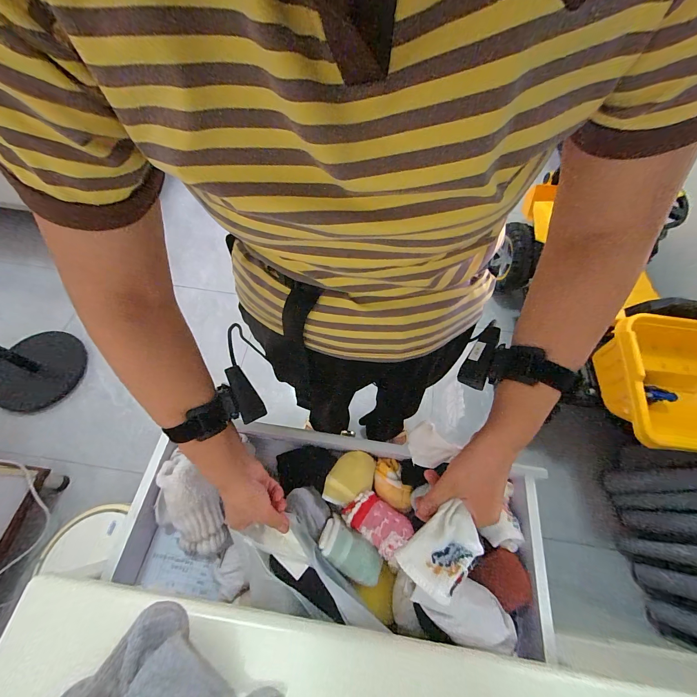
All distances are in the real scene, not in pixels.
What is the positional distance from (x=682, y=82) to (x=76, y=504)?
4.872 feet

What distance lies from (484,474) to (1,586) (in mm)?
1296

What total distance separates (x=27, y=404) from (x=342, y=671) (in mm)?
1366

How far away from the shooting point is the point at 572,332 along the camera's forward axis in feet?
0.916

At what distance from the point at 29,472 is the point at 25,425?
275 millimetres

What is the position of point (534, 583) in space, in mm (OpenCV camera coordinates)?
(246, 311, 395)

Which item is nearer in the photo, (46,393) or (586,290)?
(586,290)

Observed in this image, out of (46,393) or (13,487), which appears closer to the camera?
(13,487)

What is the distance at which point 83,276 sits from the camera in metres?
0.227

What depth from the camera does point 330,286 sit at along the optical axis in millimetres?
289

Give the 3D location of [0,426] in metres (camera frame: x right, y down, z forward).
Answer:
(-1.190, 0.266, 1.020)

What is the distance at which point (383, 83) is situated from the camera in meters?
0.150

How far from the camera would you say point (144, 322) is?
0.858ft

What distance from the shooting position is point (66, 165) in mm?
170

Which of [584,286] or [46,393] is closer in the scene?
[584,286]

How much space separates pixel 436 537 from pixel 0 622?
126.2 centimetres

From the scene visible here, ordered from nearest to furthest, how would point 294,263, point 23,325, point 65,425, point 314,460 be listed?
point 294,263 → point 314,460 → point 65,425 → point 23,325

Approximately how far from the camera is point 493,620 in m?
0.360

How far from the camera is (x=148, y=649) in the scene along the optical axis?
12.13 inches

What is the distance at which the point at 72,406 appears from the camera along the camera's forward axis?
110.0 cm

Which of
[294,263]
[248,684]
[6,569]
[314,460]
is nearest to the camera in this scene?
[294,263]

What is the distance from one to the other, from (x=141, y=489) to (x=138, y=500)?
0.042 ft

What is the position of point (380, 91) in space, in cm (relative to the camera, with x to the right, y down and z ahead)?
(1.6, -13.1, 15.2)
